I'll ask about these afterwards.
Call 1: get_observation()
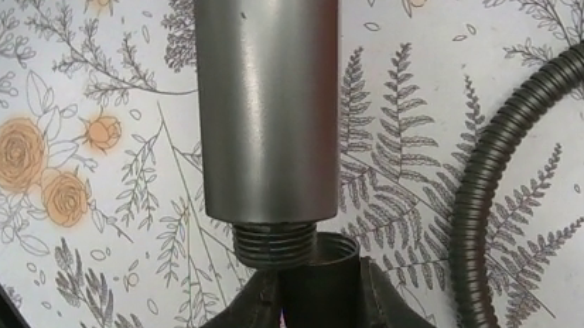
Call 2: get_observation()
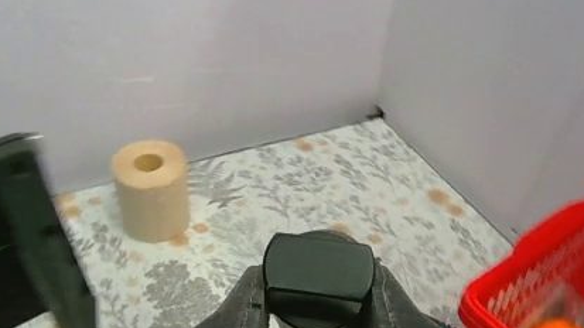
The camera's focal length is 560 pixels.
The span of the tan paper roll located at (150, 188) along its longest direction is 0.15 m.
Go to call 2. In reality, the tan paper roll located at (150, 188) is 0.09 m wide.
